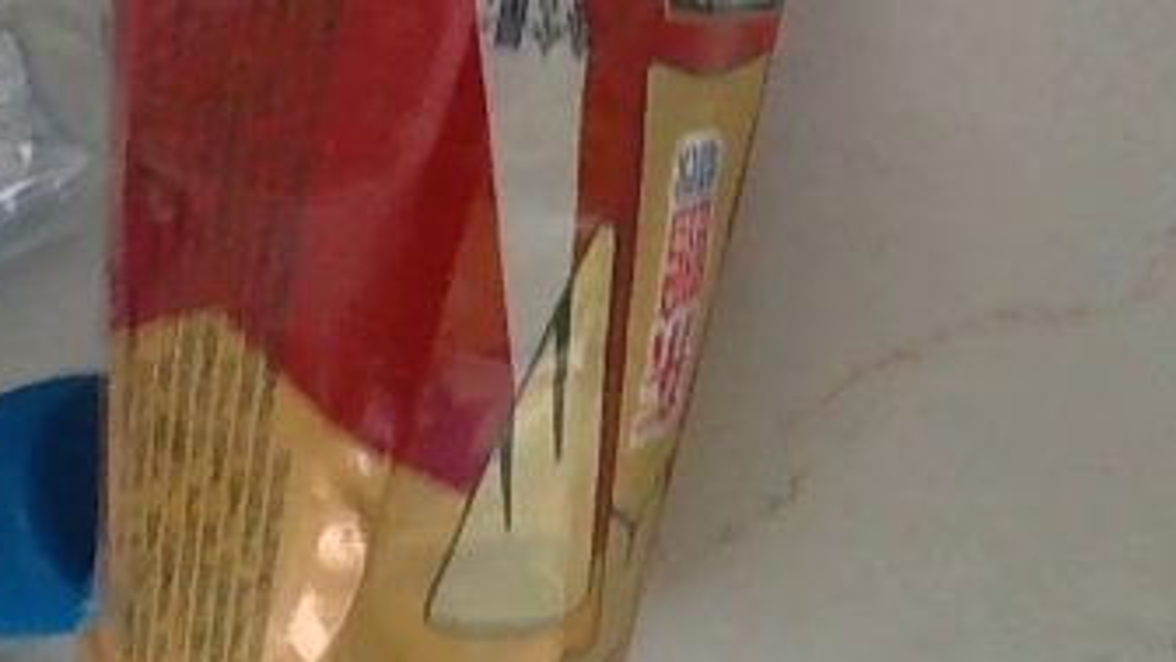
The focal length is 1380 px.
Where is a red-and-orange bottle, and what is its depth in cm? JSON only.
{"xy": [421, 345], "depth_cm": 11.1}
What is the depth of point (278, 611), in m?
0.118
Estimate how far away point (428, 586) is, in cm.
11.7
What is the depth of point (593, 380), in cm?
11.8
